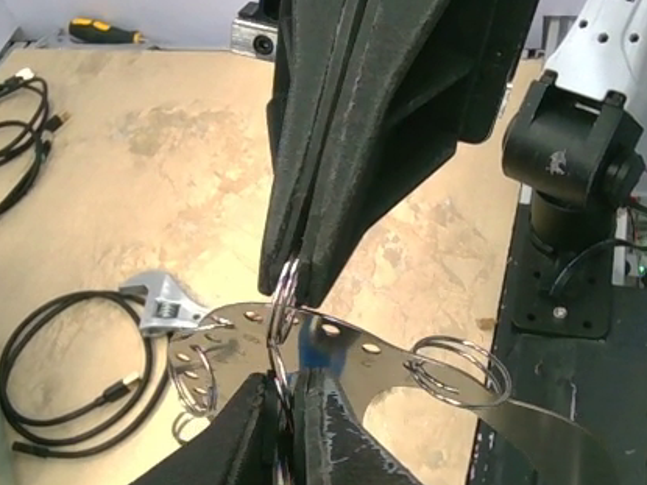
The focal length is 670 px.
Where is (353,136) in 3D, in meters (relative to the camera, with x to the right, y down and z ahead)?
(0.006, -0.020, 0.128)

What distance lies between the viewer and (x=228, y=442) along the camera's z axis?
0.326ft

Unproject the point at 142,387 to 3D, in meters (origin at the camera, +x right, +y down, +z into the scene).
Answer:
(-0.148, 0.119, 0.549)

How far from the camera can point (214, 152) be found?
0.720 metres

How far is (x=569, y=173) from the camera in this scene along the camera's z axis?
0.442 m

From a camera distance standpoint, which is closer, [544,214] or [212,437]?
[212,437]

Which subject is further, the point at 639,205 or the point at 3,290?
the point at 3,290

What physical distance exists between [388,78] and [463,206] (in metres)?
0.491

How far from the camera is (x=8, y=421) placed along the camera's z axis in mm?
556

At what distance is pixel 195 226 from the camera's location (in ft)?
2.151

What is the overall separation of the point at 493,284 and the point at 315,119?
1.460ft

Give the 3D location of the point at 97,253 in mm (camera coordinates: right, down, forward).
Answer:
(-221, 11, 659)

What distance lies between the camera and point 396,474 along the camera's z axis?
0.286 feet

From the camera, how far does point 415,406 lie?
1.626ft

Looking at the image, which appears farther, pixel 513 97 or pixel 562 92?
pixel 513 97

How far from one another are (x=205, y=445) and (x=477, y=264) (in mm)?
488

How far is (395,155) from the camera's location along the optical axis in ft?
0.528

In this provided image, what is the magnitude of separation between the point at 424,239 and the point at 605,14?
0.234m

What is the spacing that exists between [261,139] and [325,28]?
593mm

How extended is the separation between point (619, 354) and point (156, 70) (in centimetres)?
62.4

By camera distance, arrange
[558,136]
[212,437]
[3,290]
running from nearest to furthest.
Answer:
[212,437] → [558,136] → [3,290]

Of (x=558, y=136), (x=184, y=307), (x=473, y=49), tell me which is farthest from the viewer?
(x=184, y=307)

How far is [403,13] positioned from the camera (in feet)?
0.423
